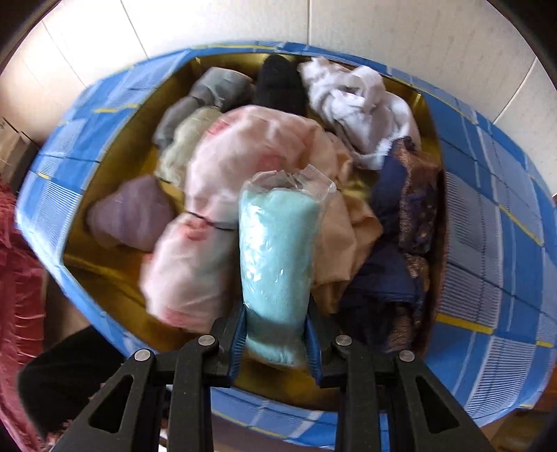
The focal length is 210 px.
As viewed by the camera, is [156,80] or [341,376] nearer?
[341,376]

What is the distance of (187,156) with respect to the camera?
0.159 meters

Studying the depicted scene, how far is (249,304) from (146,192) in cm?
13.5

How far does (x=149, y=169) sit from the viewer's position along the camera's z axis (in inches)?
8.18

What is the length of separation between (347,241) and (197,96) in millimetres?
219

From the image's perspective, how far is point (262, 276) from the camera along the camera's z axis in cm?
9.5

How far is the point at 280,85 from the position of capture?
0.161 meters

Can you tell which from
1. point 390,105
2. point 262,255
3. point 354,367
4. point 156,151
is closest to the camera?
point 354,367

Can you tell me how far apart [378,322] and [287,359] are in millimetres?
61

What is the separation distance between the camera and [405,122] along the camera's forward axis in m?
0.132

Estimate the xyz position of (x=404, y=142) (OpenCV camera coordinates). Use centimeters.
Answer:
(9.6, -7.2, 12.0)

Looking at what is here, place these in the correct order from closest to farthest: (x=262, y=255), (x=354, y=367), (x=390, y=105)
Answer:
(x=354, y=367) → (x=262, y=255) → (x=390, y=105)

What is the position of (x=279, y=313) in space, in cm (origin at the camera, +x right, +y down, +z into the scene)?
(0.3, 3.4, 9.7)

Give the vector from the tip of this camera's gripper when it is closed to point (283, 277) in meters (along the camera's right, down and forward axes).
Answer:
(0.004, -0.021, -0.036)

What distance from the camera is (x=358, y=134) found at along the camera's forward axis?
0.146m

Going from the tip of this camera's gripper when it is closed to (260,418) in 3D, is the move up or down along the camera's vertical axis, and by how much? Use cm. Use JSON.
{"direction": "down", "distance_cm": 12.8}

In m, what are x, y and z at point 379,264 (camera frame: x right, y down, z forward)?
(0.068, 0.014, 0.123)

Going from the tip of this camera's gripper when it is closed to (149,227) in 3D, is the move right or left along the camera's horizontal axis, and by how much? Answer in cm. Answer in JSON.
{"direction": "left", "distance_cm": 10.6}

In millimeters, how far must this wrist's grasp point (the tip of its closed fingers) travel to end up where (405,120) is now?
178

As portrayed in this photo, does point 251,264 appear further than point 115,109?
No

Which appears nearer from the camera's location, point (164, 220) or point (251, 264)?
point (251, 264)

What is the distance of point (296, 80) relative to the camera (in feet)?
0.538

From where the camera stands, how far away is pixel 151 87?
0.877ft

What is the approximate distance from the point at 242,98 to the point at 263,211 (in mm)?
185

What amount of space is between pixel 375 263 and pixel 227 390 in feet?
0.539

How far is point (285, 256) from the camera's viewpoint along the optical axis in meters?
0.091

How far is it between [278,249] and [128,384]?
3.29 inches
